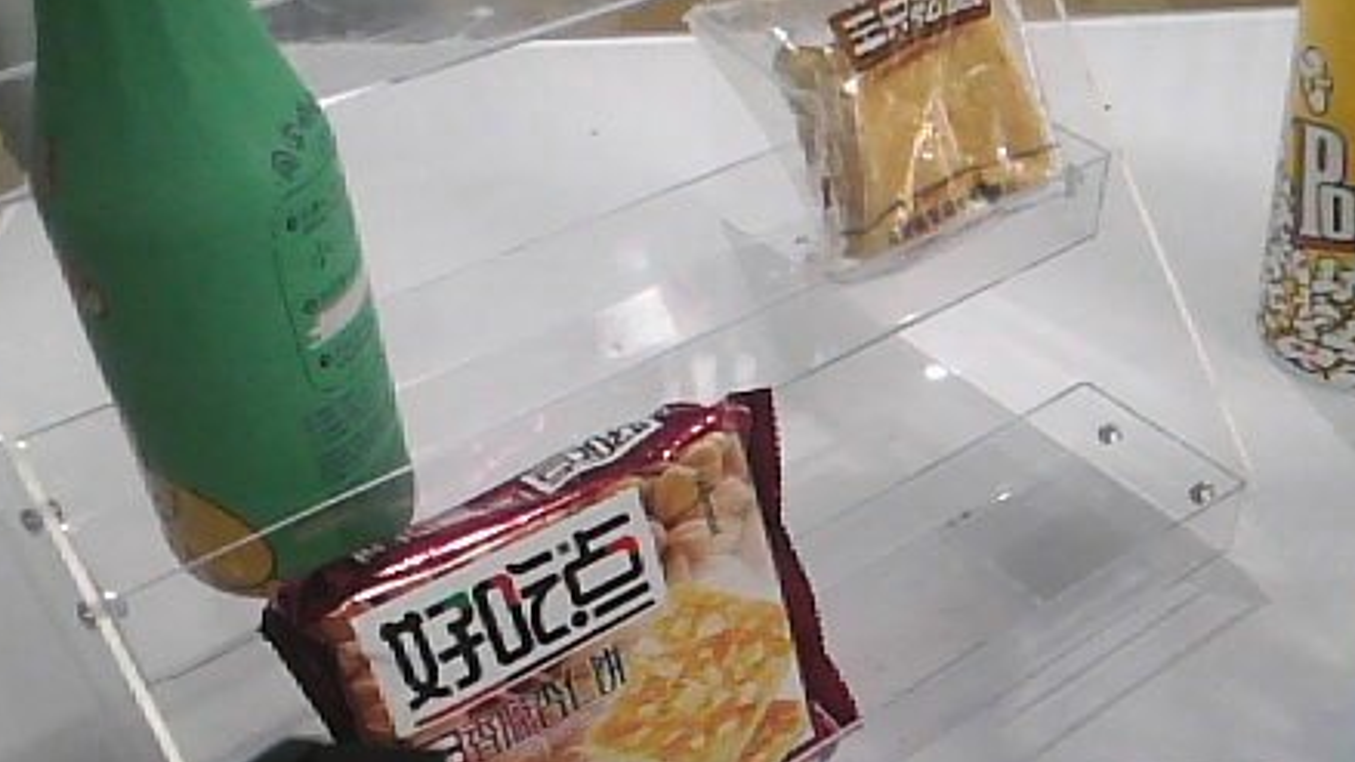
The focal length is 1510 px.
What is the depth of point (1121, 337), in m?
0.650
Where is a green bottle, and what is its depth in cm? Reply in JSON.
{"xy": [183, 171], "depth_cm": 32.0}
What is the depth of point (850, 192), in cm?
47.0
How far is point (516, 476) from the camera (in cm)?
40.3
